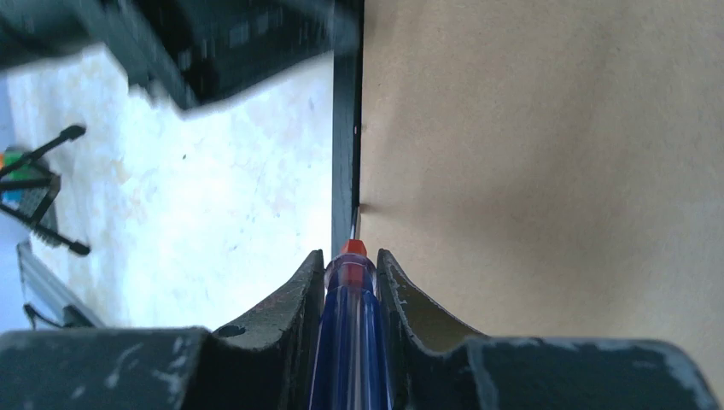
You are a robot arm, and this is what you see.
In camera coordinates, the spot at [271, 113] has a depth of 0.26m.
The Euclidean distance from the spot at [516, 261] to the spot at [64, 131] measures 0.50m.
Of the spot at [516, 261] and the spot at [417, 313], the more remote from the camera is the spot at [516, 261].
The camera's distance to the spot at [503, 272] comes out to 0.18m.
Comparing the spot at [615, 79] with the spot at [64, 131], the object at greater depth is the spot at [64, 131].
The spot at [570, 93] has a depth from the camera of 0.15m.
